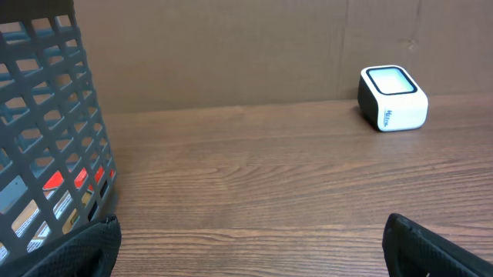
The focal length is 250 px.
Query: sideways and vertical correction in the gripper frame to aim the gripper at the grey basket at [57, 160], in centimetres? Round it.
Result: 16 cm to the left, then 4 cm down
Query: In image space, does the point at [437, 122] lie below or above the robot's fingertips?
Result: above
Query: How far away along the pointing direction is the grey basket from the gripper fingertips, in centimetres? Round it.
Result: ~11 cm
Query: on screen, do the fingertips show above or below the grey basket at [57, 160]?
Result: below
